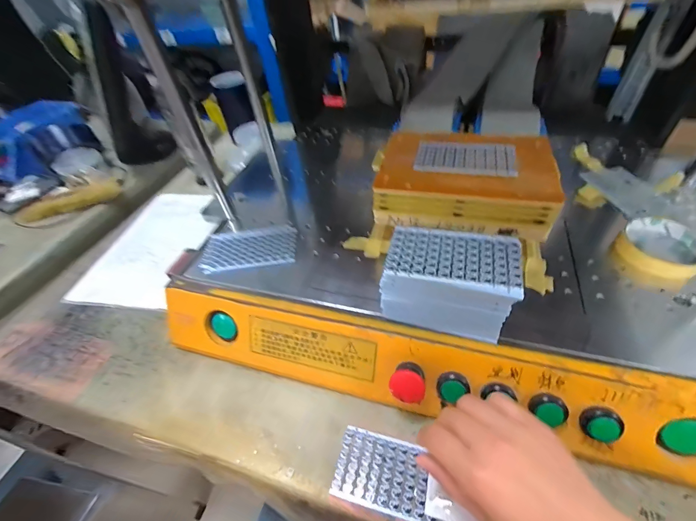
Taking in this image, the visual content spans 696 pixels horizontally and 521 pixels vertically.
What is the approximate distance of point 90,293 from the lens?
535mm

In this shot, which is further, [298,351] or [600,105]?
[600,105]

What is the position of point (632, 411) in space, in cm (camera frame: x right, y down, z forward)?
(25.5, 13.5, 28.8)

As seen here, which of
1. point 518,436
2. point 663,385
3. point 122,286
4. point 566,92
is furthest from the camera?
point 566,92

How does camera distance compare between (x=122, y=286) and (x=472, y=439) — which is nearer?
(x=472, y=439)

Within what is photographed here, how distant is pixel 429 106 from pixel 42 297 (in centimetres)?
71.7

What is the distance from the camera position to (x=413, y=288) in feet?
0.978

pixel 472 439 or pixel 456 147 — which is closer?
pixel 472 439

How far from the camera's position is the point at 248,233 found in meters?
0.473

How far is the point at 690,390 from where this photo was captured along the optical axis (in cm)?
27.3

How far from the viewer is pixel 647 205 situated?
1.400ft

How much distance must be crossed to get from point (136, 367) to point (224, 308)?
165mm

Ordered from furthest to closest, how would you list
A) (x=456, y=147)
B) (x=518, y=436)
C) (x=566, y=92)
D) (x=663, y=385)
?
(x=566, y=92), (x=456, y=147), (x=663, y=385), (x=518, y=436)

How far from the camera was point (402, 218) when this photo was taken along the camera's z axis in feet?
1.271

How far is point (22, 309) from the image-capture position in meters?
0.532

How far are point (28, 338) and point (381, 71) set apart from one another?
2.683ft

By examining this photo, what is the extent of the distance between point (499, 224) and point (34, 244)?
831 mm

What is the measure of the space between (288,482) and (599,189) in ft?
1.772

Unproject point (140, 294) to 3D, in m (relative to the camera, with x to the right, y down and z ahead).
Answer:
(-0.372, 0.060, 0.578)

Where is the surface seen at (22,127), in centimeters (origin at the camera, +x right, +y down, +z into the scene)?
(-81.4, -33.3, 80.5)

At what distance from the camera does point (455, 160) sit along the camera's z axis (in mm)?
387

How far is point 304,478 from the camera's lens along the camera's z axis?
329 millimetres

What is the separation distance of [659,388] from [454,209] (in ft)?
0.796
